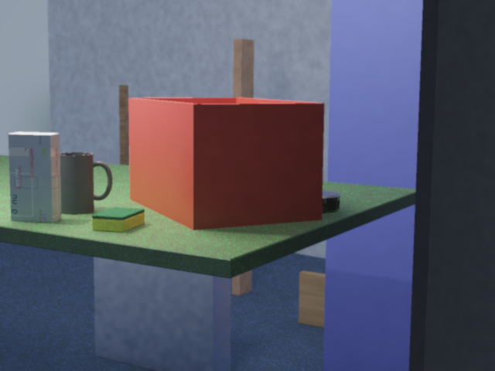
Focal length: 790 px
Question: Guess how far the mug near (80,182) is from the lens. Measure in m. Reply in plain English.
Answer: Looks like 1.52 m.

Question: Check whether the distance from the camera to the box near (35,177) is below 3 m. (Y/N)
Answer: Y

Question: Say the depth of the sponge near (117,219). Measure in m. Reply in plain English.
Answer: About 1.35 m.

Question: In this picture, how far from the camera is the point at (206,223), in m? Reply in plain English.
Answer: 1.39 m from the camera.

